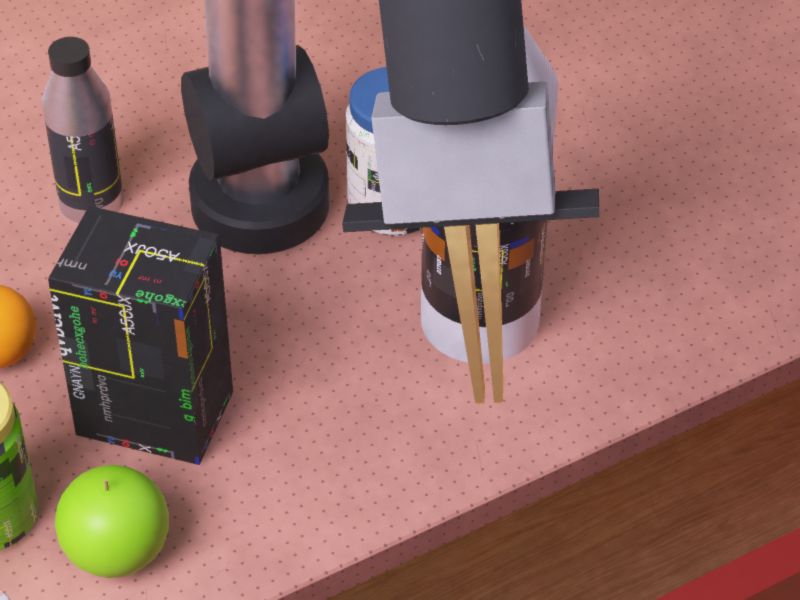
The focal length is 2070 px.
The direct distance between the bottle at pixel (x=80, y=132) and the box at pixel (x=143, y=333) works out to 24 cm.
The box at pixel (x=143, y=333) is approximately 12 cm in width.
